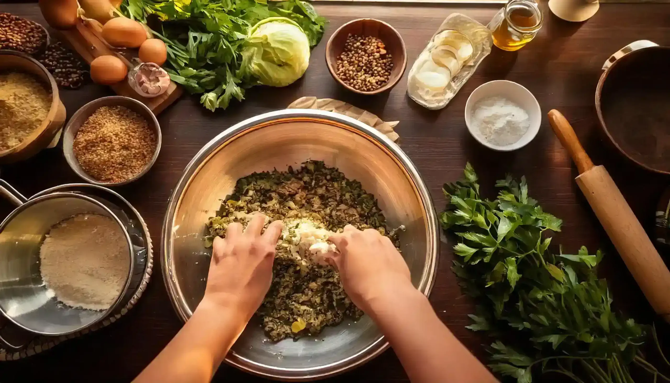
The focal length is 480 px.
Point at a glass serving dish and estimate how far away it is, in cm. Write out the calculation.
Position in the image: (465, 70)
Edges: (420, 104), (478, 22)
Size in pixels = sqrt((478 - 420)**2 + (104 - 22)**2) = 100 px
Real size ~ 15.0 cm
Depth = focal length * real size / size in pixels = 480 * 15.0 / 100 = 72.0 cm
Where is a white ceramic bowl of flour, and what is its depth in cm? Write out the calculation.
Position in the image: (502, 115)
Edges: (465, 104), (539, 126)
Size in pixels = sqrt((539 - 465)**2 + (126 - 104)**2) = 77 px
Real size ~ 11.1 cm
Depth = focal length * real size / size in pixels = 480 * 11.1 / 77 = 69.2 cm
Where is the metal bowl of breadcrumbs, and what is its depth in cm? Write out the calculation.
Position in the image: (112, 141)
Edges: (64, 154), (160, 128)
Size in pixels = sqrt((160 - 64)**2 + (154 - 128)**2) = 99 px
Real size ~ 13.6 cm
Depth = focal length * real size / size in pixels = 480 * 13.6 / 99 = 65.9 cm
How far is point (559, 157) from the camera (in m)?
0.714
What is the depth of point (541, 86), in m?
0.735
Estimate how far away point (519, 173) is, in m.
0.708
